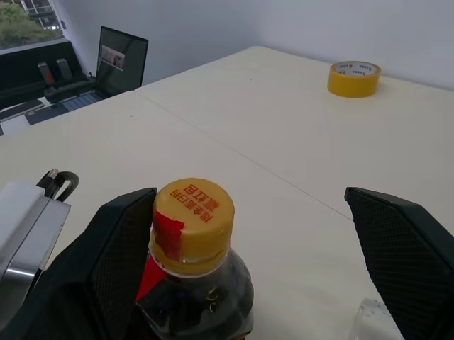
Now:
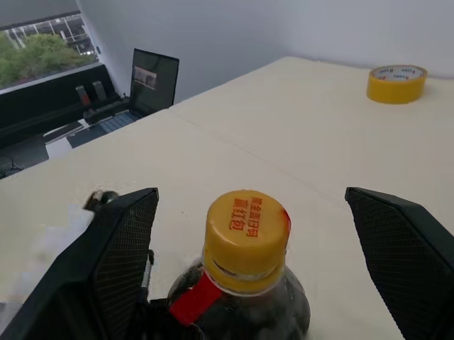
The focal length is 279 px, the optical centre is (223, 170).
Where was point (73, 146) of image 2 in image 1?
[31, 124]
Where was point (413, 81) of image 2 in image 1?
[369, 77]
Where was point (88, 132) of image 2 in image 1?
[49, 110]
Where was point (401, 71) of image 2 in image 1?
[359, 67]
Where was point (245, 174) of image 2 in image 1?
[206, 157]
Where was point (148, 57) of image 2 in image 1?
[116, 35]
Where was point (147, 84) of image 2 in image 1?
[115, 65]
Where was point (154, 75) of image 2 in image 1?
[123, 55]
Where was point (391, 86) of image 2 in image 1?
[349, 80]
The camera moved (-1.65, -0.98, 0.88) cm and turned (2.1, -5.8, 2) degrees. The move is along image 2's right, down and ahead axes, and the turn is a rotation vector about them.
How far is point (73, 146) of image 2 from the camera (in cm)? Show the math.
Match in image 1: (31, 124)
Lens distortion: small
Corrected for the turn = (31, 124) rotated by (-2.1, 5.8, -2) degrees = (70, 143)
Shift in x = 70 - 73 = -3 px, too small to triangulate
Estimated depth ~ 84.8 cm
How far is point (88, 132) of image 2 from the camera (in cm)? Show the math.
Match in image 1: (49, 110)
Lens distortion: small
Corrected for the turn = (49, 110) rotated by (-2.1, 5.8, -2) degrees = (85, 129)
Shift in x = 85 - 88 = -3 px, too small to triangulate
Estimated depth ~ 89.4 cm
